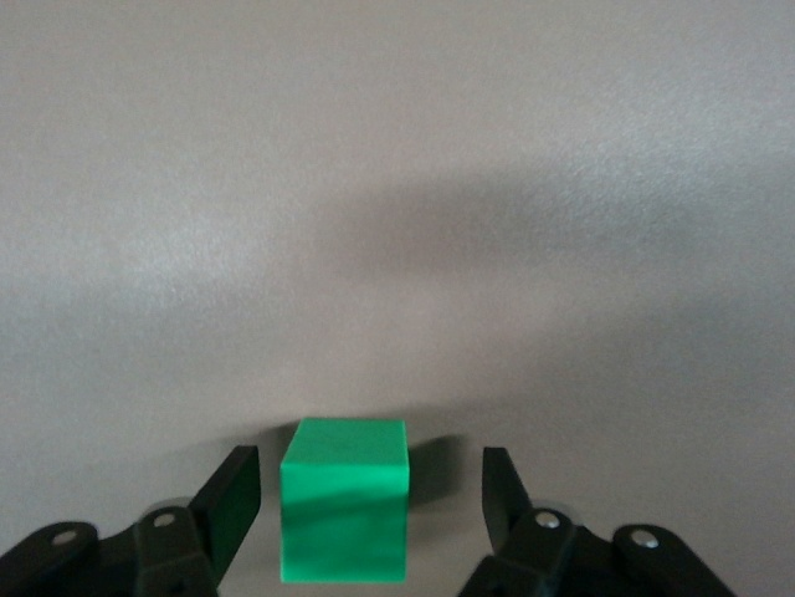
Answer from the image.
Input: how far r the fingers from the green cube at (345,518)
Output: 0.027 meters
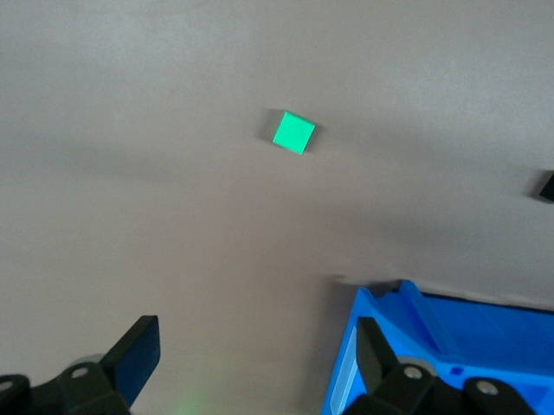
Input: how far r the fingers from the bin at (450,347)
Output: 0.290 meters
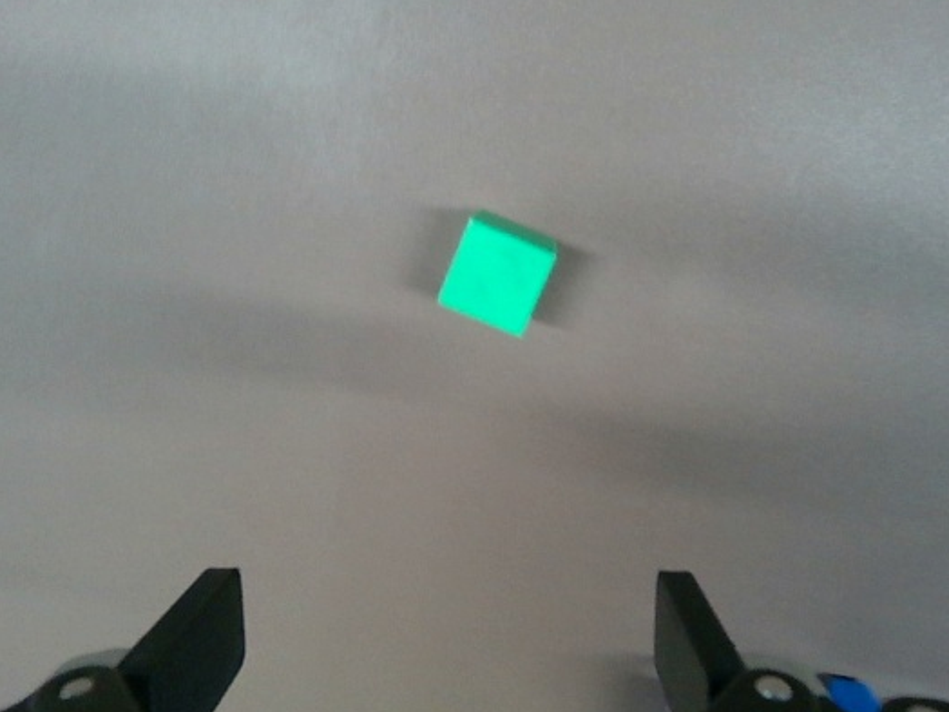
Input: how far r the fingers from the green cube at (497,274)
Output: 0.142 meters
